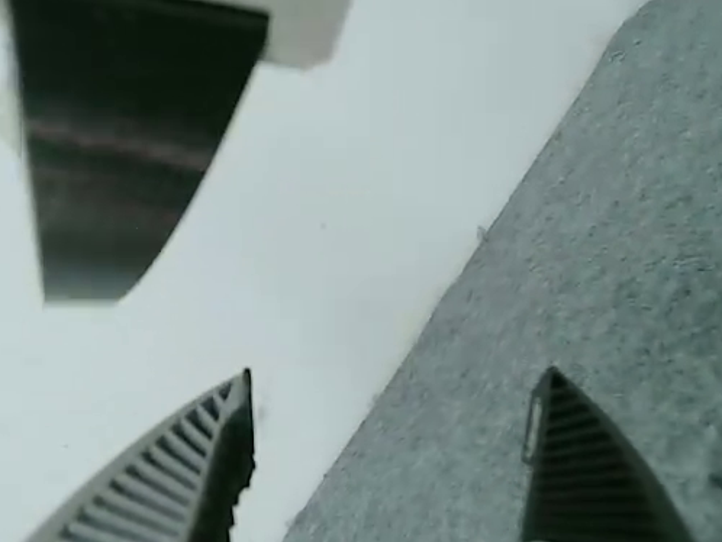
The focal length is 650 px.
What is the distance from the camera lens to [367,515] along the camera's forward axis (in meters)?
0.451

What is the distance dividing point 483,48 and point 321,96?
17.3cm

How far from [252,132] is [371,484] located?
293 mm

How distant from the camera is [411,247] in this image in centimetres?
58.1

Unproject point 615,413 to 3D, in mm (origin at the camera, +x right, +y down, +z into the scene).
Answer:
(138, 78, 365)

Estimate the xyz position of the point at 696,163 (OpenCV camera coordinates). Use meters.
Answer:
(0.232, -0.075, 0.472)

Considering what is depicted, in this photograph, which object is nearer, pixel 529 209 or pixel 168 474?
pixel 168 474

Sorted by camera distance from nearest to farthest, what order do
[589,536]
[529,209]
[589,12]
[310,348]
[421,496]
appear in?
[589,536] < [421,496] < [310,348] < [529,209] < [589,12]

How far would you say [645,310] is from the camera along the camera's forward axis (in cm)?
40.7

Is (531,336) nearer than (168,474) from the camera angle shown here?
No

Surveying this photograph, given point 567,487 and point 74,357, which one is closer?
point 567,487

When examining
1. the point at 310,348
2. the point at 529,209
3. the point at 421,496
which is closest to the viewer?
the point at 421,496

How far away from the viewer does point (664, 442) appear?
32.9 cm

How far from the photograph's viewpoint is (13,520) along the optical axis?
0.422 m

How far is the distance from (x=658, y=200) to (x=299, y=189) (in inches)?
10.65

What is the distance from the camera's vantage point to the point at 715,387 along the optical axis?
33.2 centimetres

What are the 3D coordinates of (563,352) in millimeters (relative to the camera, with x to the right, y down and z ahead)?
(132, 54, 436)

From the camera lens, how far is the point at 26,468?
428 millimetres

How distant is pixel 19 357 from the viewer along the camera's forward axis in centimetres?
43.6

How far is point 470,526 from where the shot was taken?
376 millimetres

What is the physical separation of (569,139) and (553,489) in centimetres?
61.6

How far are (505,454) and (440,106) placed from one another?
33.6cm

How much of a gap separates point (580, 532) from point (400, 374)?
483 millimetres
